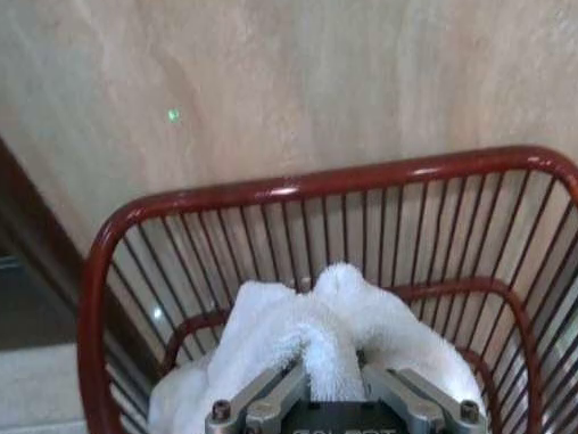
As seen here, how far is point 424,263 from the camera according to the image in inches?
17.72

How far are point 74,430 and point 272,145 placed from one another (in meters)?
0.767

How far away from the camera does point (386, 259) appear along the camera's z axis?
1.459ft

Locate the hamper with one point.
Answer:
[129, 245]

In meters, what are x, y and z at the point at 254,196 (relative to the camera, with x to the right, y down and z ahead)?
(-0.035, -0.015, 0.376)

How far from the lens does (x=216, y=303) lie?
485 millimetres

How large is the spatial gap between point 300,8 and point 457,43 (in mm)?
146

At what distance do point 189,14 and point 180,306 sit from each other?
271 millimetres

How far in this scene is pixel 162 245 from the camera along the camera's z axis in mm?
424

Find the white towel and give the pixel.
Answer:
(321, 328)

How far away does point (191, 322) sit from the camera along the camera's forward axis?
0.483 metres

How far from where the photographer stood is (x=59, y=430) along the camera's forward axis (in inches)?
33.57

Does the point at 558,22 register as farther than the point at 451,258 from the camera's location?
No

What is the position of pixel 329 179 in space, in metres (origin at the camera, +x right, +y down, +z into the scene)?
(0.040, -0.028, 0.369)

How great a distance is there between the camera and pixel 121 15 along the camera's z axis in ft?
1.060

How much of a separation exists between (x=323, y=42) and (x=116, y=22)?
177mm

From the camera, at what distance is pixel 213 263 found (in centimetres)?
44.7
